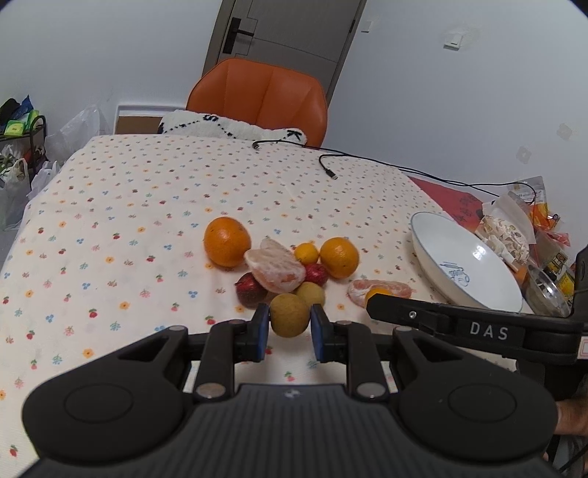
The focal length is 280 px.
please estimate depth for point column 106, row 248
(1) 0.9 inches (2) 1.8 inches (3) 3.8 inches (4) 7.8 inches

(4)

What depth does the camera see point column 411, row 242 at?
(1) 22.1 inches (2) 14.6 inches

(2)

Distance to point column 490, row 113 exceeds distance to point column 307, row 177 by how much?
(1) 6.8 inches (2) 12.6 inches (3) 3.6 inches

(2)

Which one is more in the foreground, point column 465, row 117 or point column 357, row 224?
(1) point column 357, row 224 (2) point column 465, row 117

(1)

